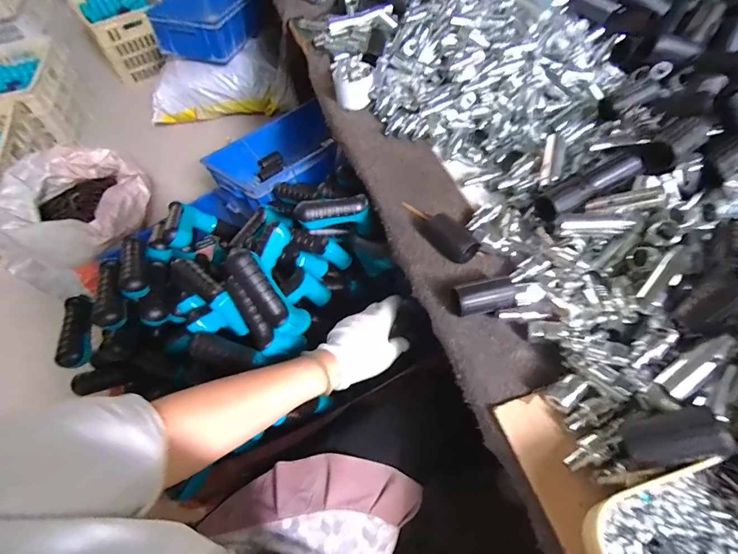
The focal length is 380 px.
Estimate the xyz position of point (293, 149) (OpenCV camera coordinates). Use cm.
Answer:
(-21.2, -35.7, 107.3)

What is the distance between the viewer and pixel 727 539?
254 mm

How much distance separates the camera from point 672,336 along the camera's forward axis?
339 millimetres

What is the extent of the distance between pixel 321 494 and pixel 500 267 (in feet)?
1.098

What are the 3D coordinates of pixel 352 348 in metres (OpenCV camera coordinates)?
(-0.021, 0.089, 0.477)

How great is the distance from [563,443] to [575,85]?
1.577 ft

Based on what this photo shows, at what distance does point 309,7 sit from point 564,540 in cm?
108.9

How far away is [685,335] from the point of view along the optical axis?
34.1cm

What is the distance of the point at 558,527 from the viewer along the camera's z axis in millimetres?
296

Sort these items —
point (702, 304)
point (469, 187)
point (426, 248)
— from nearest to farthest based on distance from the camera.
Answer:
1. point (702, 304)
2. point (426, 248)
3. point (469, 187)

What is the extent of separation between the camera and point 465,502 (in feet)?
2.750

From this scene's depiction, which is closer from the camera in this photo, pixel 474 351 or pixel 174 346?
pixel 474 351

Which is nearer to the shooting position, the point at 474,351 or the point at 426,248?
the point at 474,351

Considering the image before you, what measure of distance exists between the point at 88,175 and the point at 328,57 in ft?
3.152

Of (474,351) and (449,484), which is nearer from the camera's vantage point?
(474,351)

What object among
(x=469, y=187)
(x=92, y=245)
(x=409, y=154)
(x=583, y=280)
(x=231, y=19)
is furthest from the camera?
(x=231, y=19)

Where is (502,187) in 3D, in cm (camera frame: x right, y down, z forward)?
(17.4, -11.7, 50.0)

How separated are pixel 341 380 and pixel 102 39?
2.134m

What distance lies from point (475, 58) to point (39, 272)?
1.233m

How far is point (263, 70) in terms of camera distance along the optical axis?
1.619 metres

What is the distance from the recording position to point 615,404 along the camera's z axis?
32.6 centimetres

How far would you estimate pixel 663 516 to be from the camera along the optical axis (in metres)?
0.265

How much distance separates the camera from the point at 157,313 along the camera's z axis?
54.8 cm
